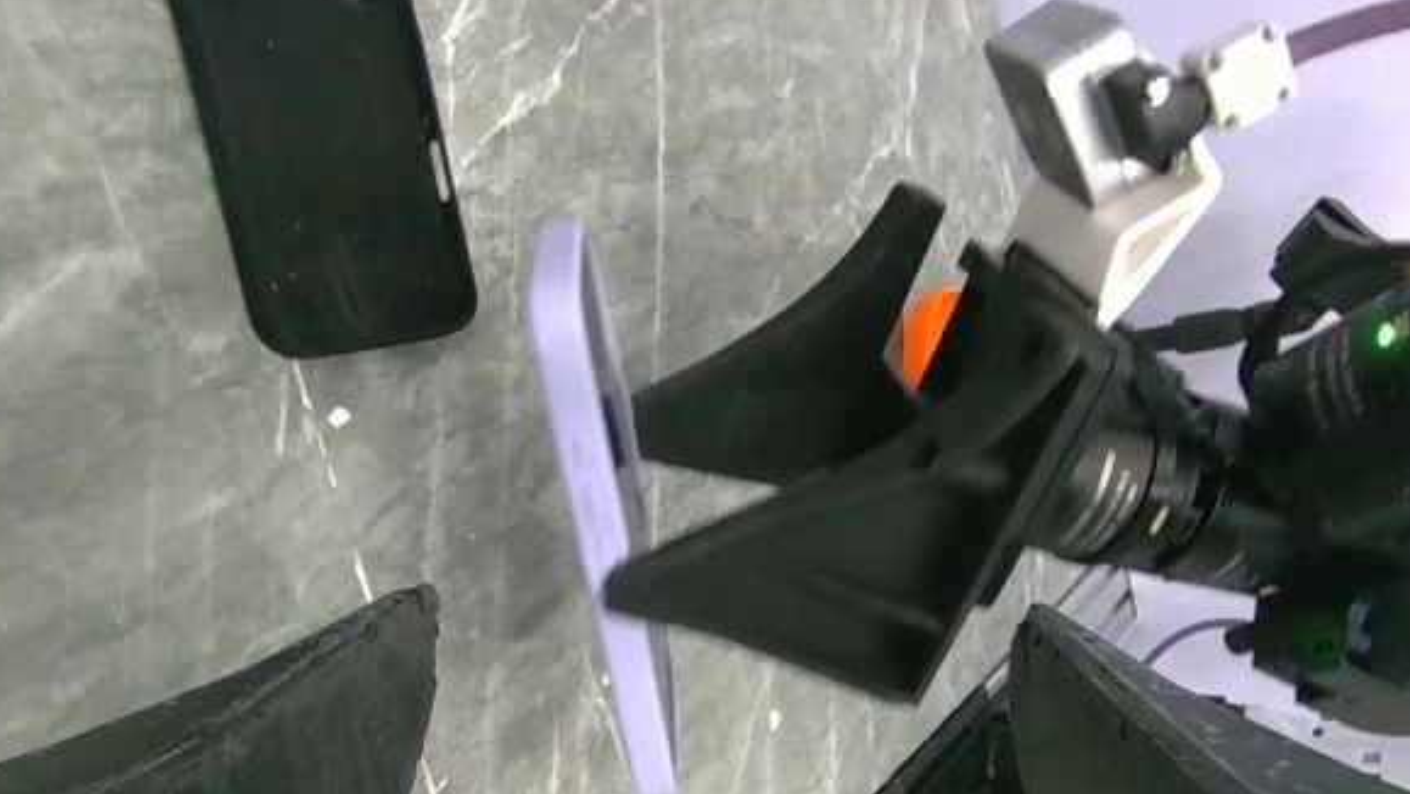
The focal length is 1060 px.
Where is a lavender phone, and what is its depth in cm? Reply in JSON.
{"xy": [571, 310], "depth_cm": 22.7}
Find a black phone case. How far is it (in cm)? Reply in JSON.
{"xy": [298, 42], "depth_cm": 31.4}
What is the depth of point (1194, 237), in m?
0.751
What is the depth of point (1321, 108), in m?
0.683
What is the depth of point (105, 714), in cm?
26.4
